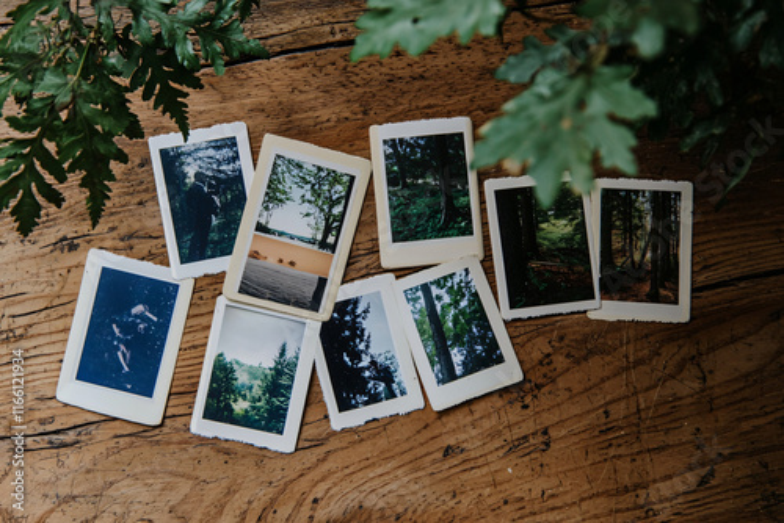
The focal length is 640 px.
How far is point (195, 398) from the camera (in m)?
0.33
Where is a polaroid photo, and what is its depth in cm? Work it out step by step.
Position in the image: (297, 229)
Endpoints: (273, 309), (320, 147)
Size in the image = √((320 - 273)² + (309 - 147)²) = 169 px
Actual size ≈ 8.6 cm
Distance from the camera = focal length · actual size / size in the image = 640 · 8.6 / 169 = 32.6 cm
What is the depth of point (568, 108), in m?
0.18
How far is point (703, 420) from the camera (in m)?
0.32
